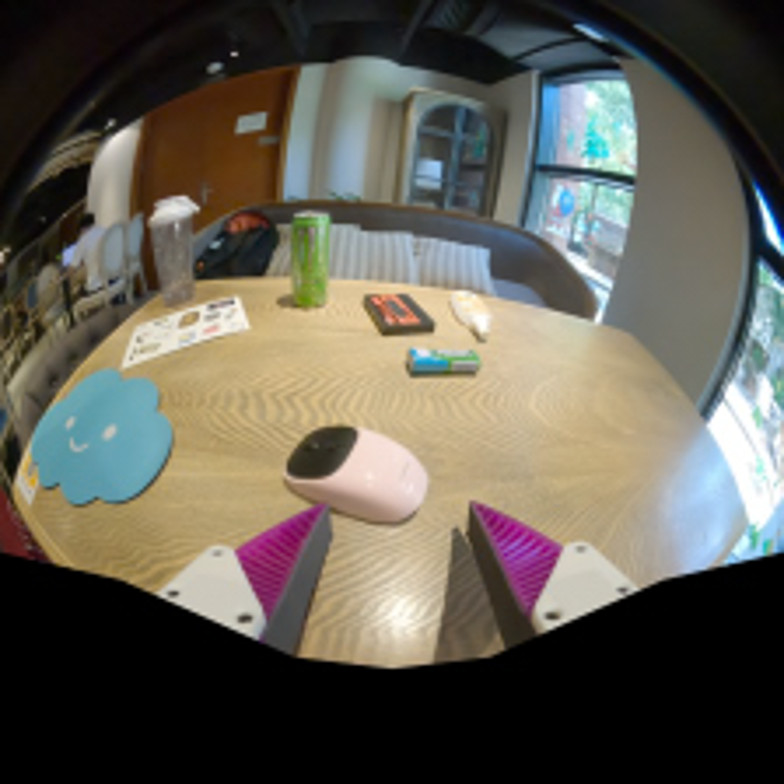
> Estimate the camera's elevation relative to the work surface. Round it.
approx. 20 centimeters
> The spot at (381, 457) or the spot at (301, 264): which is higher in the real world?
the spot at (301, 264)
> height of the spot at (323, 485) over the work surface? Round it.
approx. 2 centimeters
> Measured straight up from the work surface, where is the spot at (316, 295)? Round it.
approx. 2 centimeters
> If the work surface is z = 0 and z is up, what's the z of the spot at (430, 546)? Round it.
approx. 0 centimeters
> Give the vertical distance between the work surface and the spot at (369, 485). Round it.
approx. 3 centimeters
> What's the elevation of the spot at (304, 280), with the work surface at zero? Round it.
approx. 5 centimeters
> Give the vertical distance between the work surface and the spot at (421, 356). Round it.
approx. 2 centimeters
